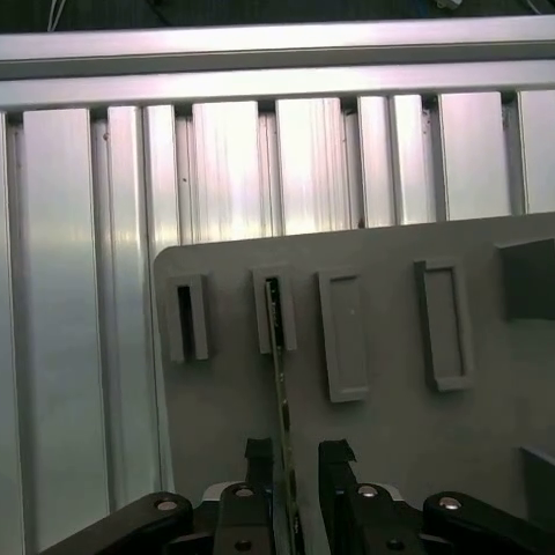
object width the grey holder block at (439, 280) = 2 centimeters
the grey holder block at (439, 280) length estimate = 6 centimeters
